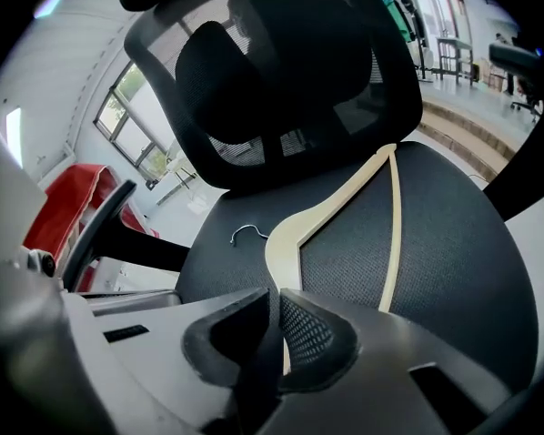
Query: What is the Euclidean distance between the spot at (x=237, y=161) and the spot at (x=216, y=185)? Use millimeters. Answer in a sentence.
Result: The spot at (x=216, y=185) lies at a distance from the spot at (x=237, y=161) of about 94 mm.
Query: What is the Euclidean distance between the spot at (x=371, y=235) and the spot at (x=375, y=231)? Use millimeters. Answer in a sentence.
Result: The spot at (x=375, y=231) lies at a distance from the spot at (x=371, y=235) of about 7 mm.
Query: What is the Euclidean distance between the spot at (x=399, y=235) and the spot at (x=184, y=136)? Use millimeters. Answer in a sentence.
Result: The spot at (x=184, y=136) lies at a distance from the spot at (x=399, y=235) of about 388 mm.
